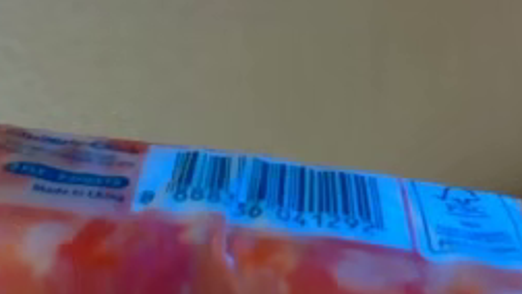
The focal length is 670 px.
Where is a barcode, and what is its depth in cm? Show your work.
Pixel: (309, 197)
Edge pixels: (240, 187), (382, 207)
Size in pixels = √((382 - 240)² + (207 - 187)²) = 143 px
Physical size ≈ 1.5 cm
Depth = focal length · physical size / size in pixels = 670 · 1.5 / 143 = 7.0 cm
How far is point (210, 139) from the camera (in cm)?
36.9
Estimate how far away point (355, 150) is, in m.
0.471
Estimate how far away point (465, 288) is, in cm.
6.3
